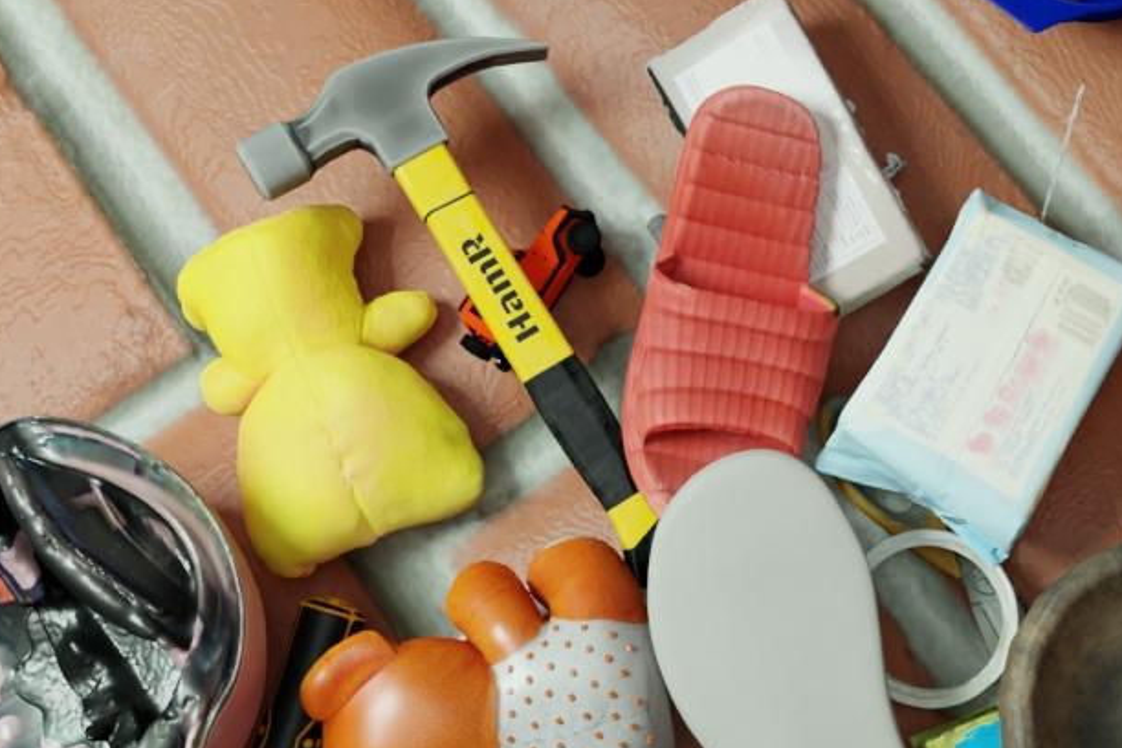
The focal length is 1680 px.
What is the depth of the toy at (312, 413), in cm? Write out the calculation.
Edges: (274, 214), (386, 536)
Real size across the line of sight ≈ 18.2 cm
Apparent size = √((386 − 274)² + (536 − 214)²) = 341 px
Distance = focal length × real size / apparent size = 1680 × 18.2 / 341 = 89.7 cm
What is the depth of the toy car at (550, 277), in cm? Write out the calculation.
Edges: (594, 215), (467, 351)
Real size across the line of sight ≈ 10.3 cm
Apparent size = √((594 − 467)² + (351 − 215)²) = 186 px
Distance = focal length × real size / apparent size = 1680 × 10.3 / 186 = 93.0 cm
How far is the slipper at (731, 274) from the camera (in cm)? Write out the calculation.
Edges: (761, 87), (660, 512)
Real size across the line of sight ≈ 22.5 cm
Apparent size = √((761 − 660)² + (512 − 87)²) = 437 px
Distance = focal length × real size / apparent size = 1680 × 22.5 / 437 = 86.5 cm
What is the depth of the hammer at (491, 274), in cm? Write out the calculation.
Edges: (244, 138), (652, 556)
Real size across the line of sight ≈ 30.7 cm
Apparent size = √((652 − 244)² + (556 − 138)²) = 584 px
Distance = focal length × real size / apparent size = 1680 × 30.7 / 584 = 88.3 cm
